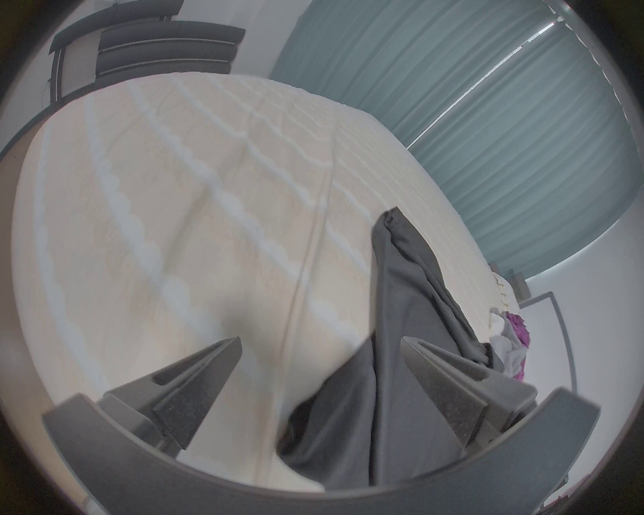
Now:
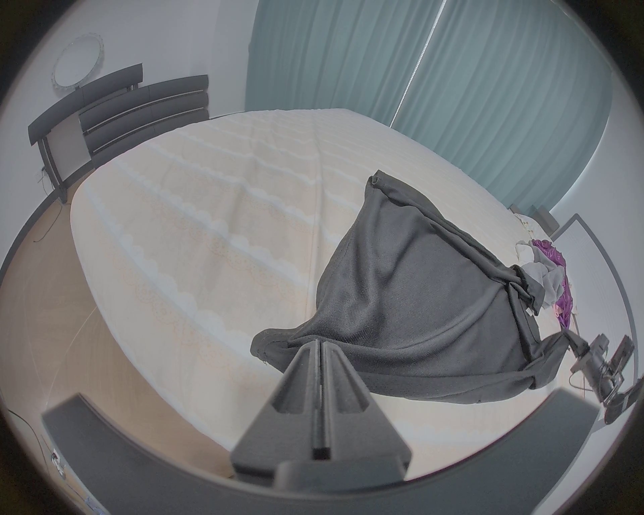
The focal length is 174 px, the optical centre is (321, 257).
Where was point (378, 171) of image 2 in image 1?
[395, 208]
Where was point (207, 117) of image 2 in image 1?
[228, 73]
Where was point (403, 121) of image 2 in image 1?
[422, 148]
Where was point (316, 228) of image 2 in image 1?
[298, 290]
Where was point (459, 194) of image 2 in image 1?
[457, 248]
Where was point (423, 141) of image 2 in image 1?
[433, 174]
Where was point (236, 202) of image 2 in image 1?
[191, 212]
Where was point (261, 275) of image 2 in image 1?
hidden
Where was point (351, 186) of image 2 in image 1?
[359, 221]
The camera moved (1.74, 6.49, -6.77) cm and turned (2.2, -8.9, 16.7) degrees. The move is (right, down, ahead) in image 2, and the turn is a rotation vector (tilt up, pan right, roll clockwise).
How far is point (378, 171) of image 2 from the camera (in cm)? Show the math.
Same point in image 1: (395, 208)
Lens distortion: too large to triangulate
Estimated depth ≈ 30.1 cm
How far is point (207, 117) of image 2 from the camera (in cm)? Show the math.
Same point in image 1: (228, 73)
Lens distortion: too large to triangulate
Estimated depth ≈ 127.9 cm
